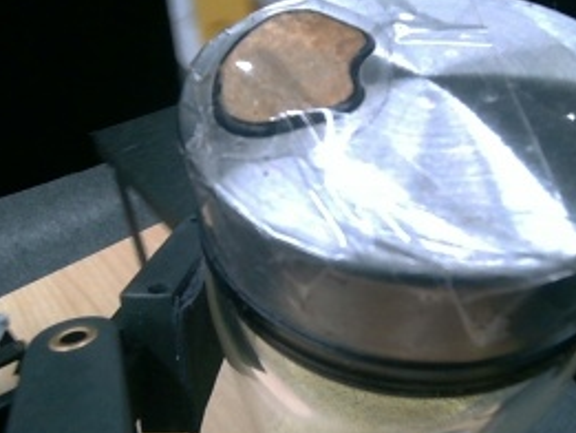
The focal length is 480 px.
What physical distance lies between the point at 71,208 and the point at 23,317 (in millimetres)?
908

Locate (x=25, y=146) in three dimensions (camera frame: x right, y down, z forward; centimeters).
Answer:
(-62.0, -16.7, 119.9)

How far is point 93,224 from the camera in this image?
1227 mm

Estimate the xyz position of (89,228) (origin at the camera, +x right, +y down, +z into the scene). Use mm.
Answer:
(-478, 28, 1220)

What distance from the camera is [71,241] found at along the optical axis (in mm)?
1189

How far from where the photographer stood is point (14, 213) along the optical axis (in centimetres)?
126.2

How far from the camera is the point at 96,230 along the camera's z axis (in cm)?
121.2

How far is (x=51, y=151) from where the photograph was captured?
1.236 metres

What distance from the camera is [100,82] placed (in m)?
1.187

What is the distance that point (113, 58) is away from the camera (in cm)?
116.8

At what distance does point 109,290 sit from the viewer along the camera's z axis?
0.444 metres

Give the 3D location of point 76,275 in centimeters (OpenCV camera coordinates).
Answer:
(-19.1, 5.3, 45.9)

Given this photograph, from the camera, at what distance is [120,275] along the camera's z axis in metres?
0.457
